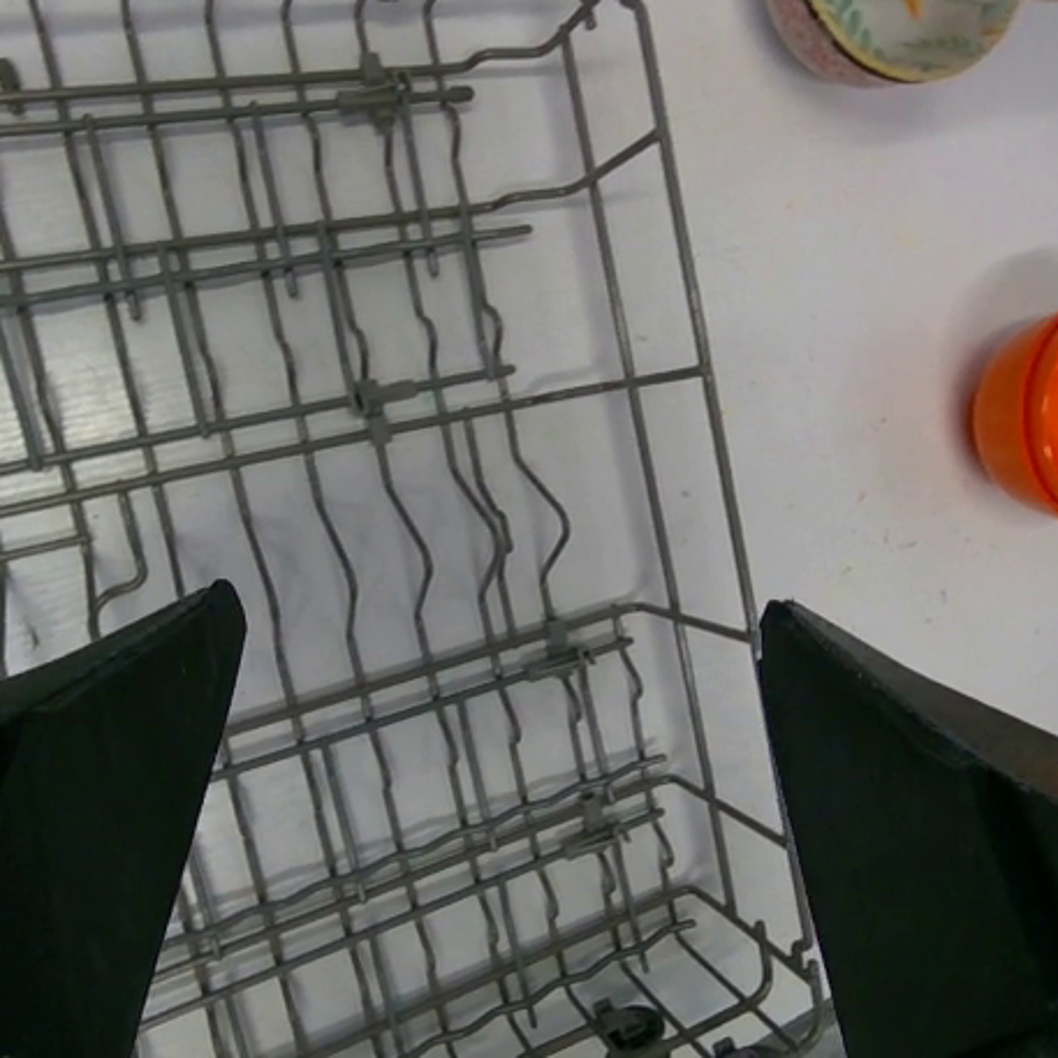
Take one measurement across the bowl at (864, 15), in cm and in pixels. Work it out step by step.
True size ~ 10.5 cm
Edge pixels: (772, 16), (1012, 16)
Apparent size = 1012 - 772 = 240 px
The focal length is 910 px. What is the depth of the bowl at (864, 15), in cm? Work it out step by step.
Depth = focal length * true size / apparent size = 910 * 10.5 / 240 = 39.8 cm
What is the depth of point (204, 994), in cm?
35.3
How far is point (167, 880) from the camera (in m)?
0.122
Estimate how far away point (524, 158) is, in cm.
39.1
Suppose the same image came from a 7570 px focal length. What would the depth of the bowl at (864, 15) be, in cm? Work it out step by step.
Depth = focal length * true size / apparent size = 7570 * 10.5 / 240 = 331.2 cm
